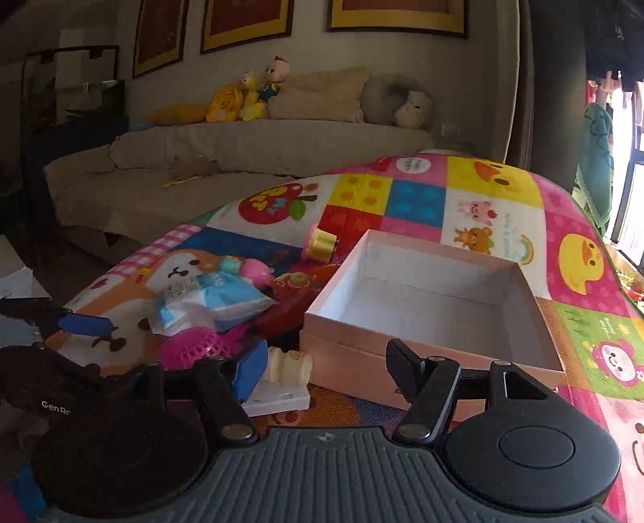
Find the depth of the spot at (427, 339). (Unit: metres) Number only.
0.287
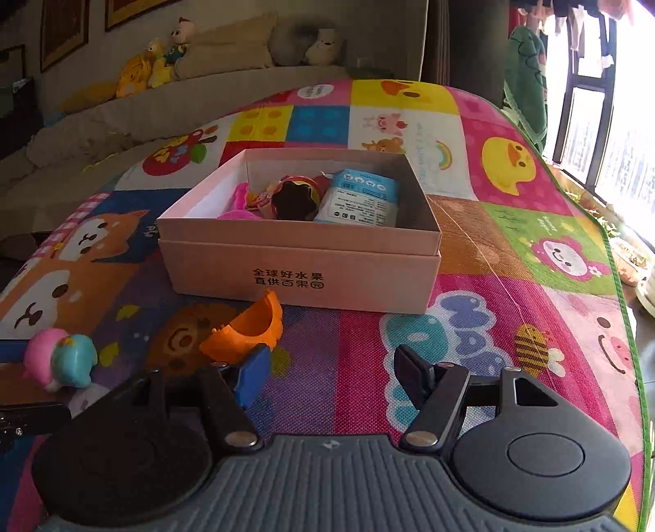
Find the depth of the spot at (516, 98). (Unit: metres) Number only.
1.027
